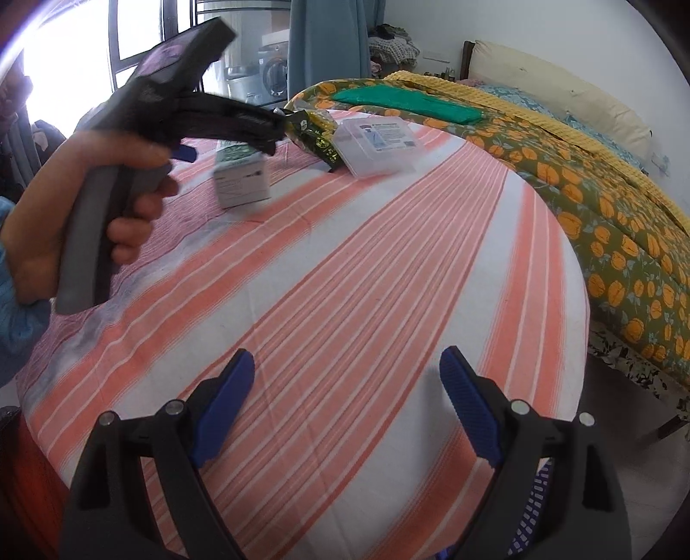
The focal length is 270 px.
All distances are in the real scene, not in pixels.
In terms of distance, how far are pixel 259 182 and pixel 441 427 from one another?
0.216 metres

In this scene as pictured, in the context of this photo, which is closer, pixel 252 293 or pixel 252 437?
pixel 252 437

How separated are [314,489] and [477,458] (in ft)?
0.236

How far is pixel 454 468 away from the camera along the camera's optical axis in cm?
8.7

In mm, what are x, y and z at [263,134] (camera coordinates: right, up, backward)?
(-58, 108, -162)

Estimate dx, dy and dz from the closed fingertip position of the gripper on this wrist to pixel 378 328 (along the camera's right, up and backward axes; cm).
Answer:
(1.7, 1.4, -0.8)

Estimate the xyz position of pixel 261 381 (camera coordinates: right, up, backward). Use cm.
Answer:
(-3.9, -4.5, -11.5)

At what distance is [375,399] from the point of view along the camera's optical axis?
4.36 inches

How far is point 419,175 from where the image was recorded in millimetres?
267

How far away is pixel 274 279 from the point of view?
15.8 centimetres

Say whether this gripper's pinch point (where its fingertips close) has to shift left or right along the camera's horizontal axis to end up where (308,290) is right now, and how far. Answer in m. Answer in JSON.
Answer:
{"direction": "left", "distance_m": 0.022}

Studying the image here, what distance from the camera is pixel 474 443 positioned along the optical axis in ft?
0.239

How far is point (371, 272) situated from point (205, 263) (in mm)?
114

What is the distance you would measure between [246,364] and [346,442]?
5.4 cm

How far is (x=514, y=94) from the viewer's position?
121.5 cm

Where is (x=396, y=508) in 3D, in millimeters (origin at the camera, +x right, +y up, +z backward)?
(21, -90, -77)

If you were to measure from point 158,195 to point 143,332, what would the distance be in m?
0.090

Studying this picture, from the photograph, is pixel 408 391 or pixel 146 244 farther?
pixel 146 244

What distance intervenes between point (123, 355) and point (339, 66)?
2.043 m

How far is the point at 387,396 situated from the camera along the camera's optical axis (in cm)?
11.1

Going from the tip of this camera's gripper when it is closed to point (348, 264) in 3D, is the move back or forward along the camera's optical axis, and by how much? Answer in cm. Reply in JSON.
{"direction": "forward", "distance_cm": 3.9}

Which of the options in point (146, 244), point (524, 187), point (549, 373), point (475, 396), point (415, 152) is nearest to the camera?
point (475, 396)

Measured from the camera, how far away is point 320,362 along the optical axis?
0.403ft

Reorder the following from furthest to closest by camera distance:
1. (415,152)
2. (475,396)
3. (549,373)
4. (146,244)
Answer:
1. (415,152)
2. (146,244)
3. (549,373)
4. (475,396)

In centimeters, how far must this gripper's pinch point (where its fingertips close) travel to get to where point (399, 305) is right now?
4.2

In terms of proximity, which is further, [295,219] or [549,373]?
[295,219]

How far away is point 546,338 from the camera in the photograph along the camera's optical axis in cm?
12.9
